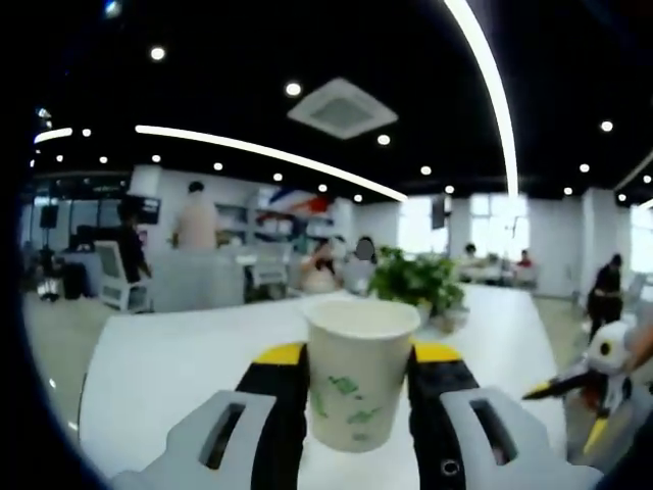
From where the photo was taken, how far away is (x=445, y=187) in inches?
202.39

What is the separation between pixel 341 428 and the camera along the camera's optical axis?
8.4cm

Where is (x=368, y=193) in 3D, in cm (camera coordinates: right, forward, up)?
(62.9, 647.4, 175.0)

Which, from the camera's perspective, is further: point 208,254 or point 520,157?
point 520,157

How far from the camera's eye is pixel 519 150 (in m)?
2.66

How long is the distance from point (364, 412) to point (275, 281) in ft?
9.49

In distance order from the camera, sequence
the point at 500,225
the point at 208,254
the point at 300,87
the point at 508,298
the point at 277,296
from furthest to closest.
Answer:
the point at 500,225 → the point at 277,296 → the point at 300,87 → the point at 508,298 → the point at 208,254

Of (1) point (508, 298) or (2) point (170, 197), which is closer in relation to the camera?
(1) point (508, 298)

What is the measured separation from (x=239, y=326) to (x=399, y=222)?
5.90 meters

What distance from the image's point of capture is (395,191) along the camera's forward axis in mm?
5654

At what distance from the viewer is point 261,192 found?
5.02 metres

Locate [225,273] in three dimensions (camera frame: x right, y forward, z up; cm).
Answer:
(-57.4, 90.3, -10.5)

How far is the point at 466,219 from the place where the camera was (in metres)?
4.98

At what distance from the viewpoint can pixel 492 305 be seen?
1062 millimetres

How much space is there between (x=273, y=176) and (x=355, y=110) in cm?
376.6

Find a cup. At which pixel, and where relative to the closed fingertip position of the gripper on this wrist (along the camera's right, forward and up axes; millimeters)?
(360, 369), offset (8, -46, 3)

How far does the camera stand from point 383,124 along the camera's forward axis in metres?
2.23

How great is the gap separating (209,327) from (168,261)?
1.175ft
